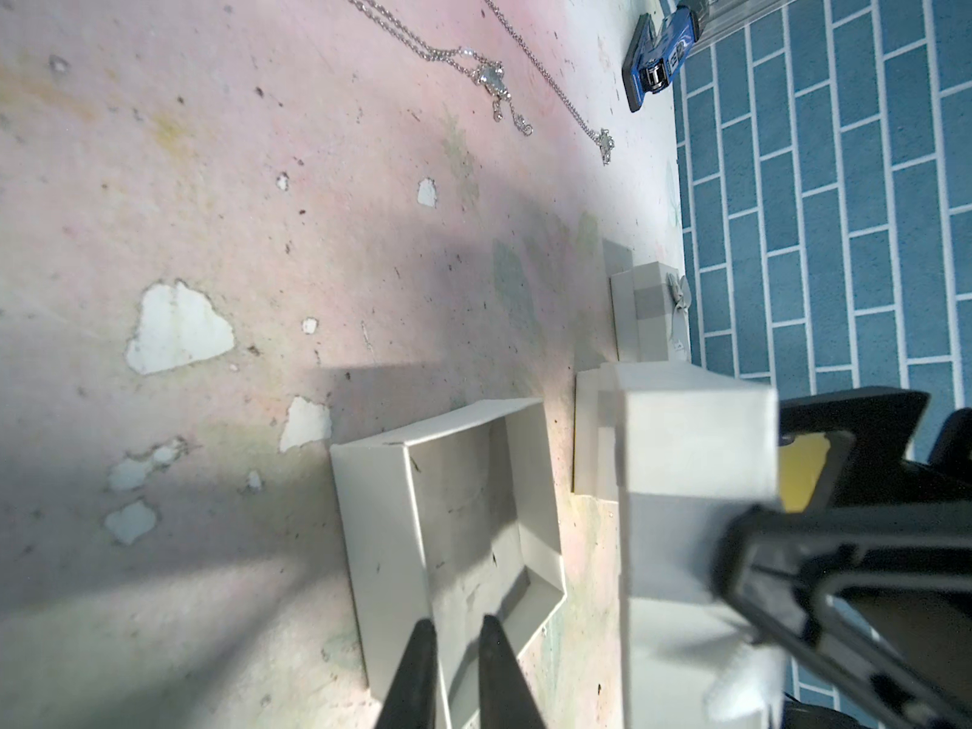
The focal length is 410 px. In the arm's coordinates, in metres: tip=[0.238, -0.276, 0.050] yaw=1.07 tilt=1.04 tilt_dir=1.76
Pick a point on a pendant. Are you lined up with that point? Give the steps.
Pendant: pixel (493, 73)
Going straight down, the gripper lands at: (397, 602)
Gap right in the image ≈ 0.066 m
Gap up in the image ≈ 0.194 m
Image right, in the arm's axes = (cos(yaw), sin(yaw)) = (cos(1.07), sin(1.07)) = (0.480, 0.877)
Image up, in the arm's axes = (-sin(yaw), cos(yaw)) = (-0.877, 0.480)
Move = gap right * image right + gap up * image up = 0.066 * (0.480, 0.877) + 0.194 * (-0.877, 0.480) = (-0.138, 0.151) m
New position = tip + move = (0.238, -0.276) + (-0.138, 0.151) = (0.100, -0.125) m
Length of the move = sqrt((-0.138)^2 + 0.151^2) = 0.205 m
Lined up (within 0.02 m)? 0.205 >= 0.02, so no
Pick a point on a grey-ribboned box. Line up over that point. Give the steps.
Grey-ribboned box: pixel (645, 316)
Going straight down, the gripper lands at: (397, 602)
Gap right in the image ≈ 0.231 m
Gap up in the image ≈ 0.121 m
Image right, in the arm's axes = (cos(yaw), sin(yaw)) = (cos(1.07), sin(1.07)) = (0.480, 0.877)
Image up, in the arm's axes = (-sin(yaw), cos(yaw)) = (-0.877, 0.480)
Move = gap right * image right + gap up * image up = 0.231 * (0.480, 0.877) + 0.121 * (-0.877, 0.480) = (0.005, 0.261) m
New position = tip + move = (0.238, -0.276) + (0.005, 0.261) = (0.243, -0.015) m
Length of the move = sqrt(0.005^2 + 0.261^2) = 0.261 m
Lined up before the move (within 0.02 m)? 0.261 >= 0.02, so no
